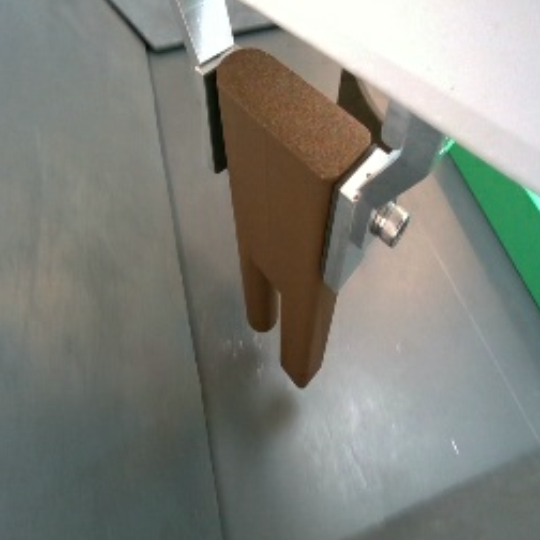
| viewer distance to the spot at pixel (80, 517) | 17.3 cm |
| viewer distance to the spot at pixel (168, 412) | 23.8 cm |
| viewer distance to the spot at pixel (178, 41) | 48.3 cm |
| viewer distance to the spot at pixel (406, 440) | 26.4 cm |
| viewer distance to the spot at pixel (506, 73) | 5.9 cm |
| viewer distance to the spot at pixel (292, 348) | 20.1 cm |
